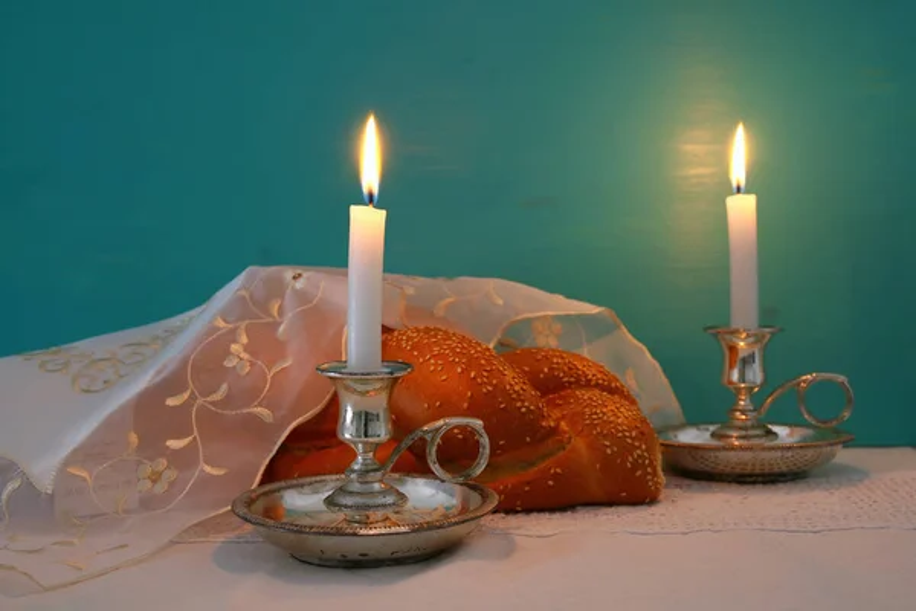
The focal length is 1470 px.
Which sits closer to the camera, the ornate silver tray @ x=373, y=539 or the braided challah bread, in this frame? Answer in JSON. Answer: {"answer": "ornate silver tray"}
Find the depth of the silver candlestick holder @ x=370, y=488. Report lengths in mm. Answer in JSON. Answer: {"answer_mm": 812}
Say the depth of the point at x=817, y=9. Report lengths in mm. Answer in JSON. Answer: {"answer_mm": 1195}
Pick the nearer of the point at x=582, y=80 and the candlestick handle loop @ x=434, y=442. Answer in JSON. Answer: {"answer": "candlestick handle loop @ x=434, y=442"}
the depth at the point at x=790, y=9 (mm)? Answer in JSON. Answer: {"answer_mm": 1196}
